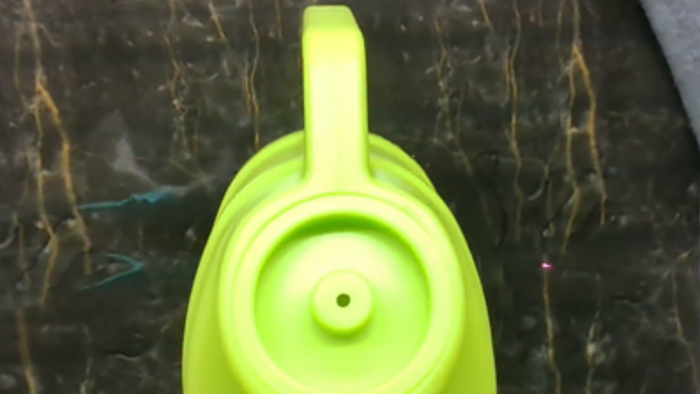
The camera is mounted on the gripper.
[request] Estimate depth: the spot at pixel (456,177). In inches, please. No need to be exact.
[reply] 18 inches.
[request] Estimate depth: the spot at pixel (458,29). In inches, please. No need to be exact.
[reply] 18 inches.
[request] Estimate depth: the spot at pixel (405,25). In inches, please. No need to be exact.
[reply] 18 inches.
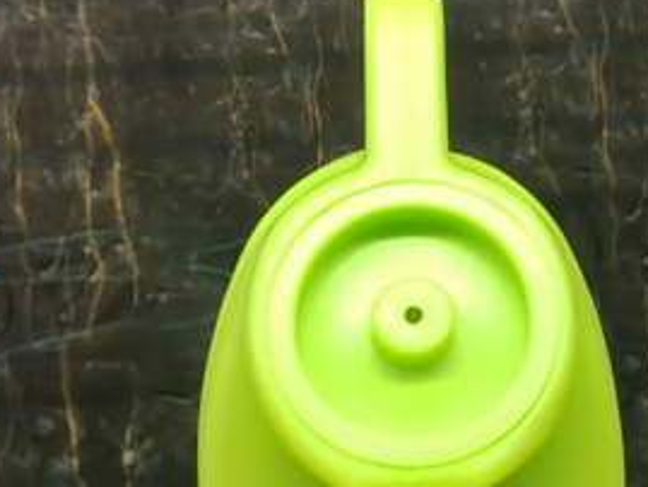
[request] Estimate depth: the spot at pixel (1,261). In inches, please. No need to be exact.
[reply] 22 inches.
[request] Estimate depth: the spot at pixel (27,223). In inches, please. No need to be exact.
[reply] 22 inches.
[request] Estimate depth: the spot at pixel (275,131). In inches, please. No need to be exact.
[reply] 22 inches.
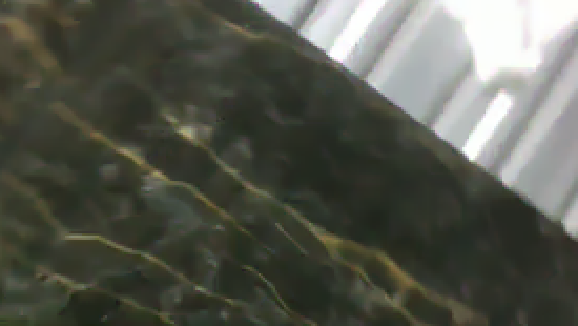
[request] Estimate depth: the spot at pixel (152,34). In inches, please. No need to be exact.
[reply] 18 inches.
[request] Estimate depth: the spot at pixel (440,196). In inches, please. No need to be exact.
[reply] 20 inches.
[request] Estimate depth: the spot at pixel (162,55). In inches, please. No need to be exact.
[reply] 18 inches.
